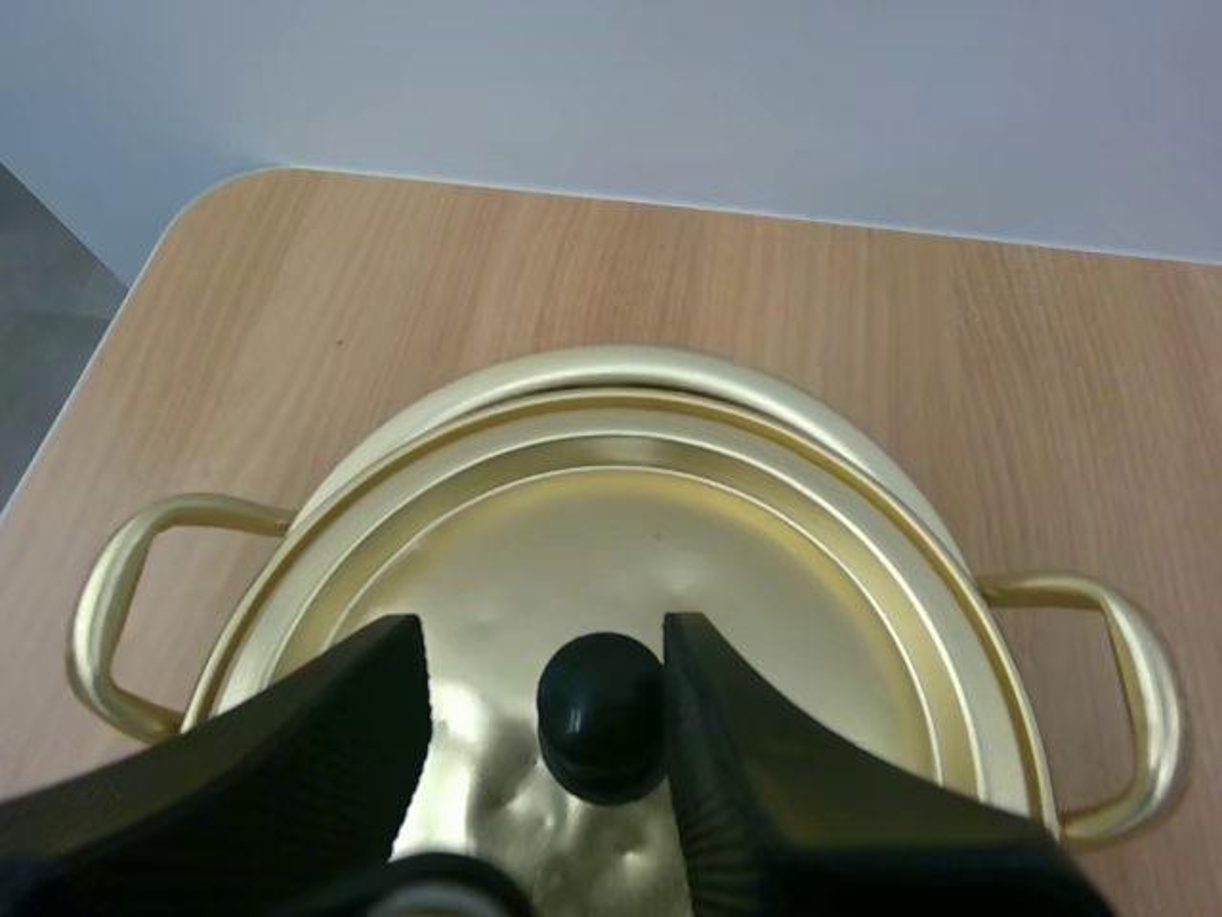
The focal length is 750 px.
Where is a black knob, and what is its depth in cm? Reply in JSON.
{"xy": [602, 711], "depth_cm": 11.9}
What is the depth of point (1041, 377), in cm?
26.8
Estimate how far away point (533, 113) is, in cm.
27.5
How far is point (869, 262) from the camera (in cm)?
29.2
